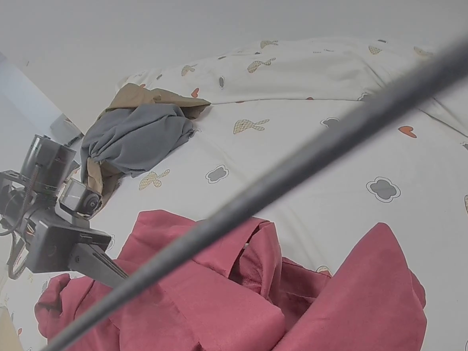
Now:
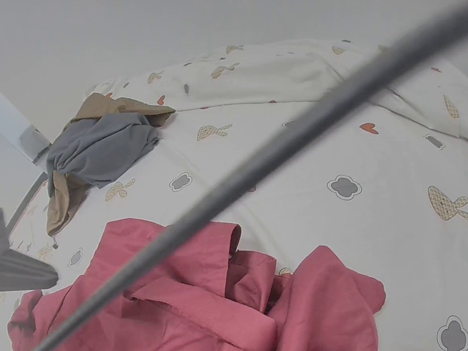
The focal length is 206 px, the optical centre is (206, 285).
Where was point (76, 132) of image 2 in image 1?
[111, 120]
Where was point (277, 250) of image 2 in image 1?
[315, 249]
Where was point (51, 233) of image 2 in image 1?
hidden
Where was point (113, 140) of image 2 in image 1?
[149, 130]
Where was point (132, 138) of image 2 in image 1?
[167, 129]
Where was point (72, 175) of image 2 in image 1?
[106, 163]
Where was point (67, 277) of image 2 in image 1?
hidden
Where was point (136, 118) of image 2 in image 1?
[172, 109]
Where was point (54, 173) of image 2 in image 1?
[88, 160]
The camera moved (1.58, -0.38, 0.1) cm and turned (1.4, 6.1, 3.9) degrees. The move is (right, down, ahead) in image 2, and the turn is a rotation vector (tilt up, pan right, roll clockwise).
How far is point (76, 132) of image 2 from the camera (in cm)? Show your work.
In image 1: (111, 120)
Lens distortion: too large to triangulate
Depth by eye ≈ 40.6 cm
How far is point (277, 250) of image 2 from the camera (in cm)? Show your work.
In image 1: (315, 249)
Lens distortion: too large to triangulate
Depth by eye ≈ 23.6 cm
